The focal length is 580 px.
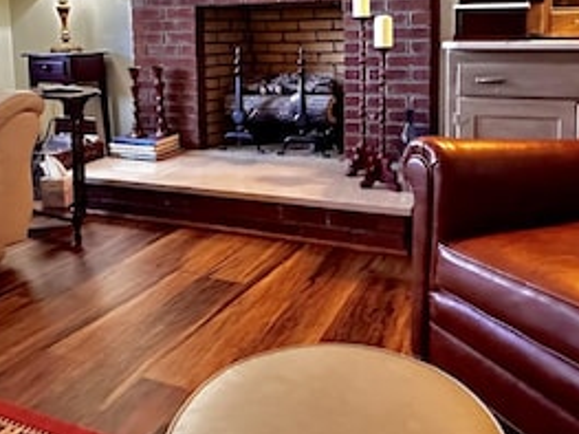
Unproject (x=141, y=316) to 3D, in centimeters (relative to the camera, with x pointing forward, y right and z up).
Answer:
(183, -44, -27)

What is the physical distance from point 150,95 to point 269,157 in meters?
0.81

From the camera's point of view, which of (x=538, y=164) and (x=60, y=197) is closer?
(x=538, y=164)

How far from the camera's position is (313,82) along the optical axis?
10.2 feet

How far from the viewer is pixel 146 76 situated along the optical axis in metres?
3.25

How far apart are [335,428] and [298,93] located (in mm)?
2540

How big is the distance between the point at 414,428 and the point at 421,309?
0.67m

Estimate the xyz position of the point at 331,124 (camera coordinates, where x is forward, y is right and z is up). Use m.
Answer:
(3.10, 0.23, 0.52)

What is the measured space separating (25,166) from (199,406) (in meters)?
1.67

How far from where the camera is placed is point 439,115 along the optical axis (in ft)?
8.98

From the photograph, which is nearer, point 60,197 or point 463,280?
point 463,280

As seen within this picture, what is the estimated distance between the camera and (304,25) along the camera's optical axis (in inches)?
124

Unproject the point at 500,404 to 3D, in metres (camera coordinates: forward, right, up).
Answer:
(1.21, 0.41, -0.34)

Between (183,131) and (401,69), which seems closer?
(401,69)

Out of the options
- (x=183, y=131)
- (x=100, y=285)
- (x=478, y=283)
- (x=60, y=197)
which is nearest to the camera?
(x=478, y=283)

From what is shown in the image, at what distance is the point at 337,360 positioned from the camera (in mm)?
844

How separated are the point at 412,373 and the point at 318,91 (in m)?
2.43

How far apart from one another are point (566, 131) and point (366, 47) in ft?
3.49

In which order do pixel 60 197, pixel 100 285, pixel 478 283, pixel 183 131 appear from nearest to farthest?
1. pixel 478 283
2. pixel 100 285
3. pixel 60 197
4. pixel 183 131

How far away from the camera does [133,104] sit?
133 inches

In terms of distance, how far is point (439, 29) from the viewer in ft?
8.65

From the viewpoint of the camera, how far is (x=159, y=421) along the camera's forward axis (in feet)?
4.50

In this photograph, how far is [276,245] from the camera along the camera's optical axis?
241cm
